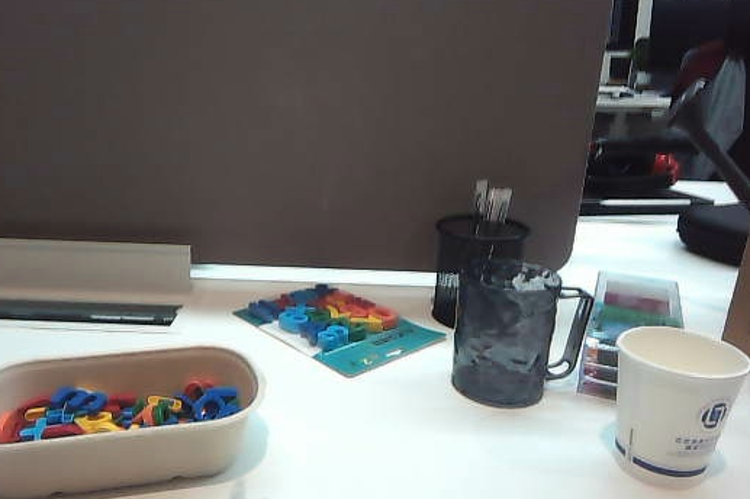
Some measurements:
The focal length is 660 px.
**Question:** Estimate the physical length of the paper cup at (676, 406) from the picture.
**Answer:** 9.9 centimeters

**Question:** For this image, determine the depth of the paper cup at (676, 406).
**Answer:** 39.7 centimeters

